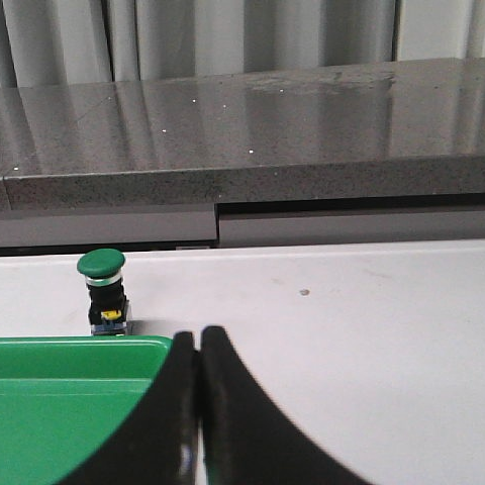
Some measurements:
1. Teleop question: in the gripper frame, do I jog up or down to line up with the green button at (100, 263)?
down
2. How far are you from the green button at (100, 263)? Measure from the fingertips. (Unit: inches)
11.2 inches
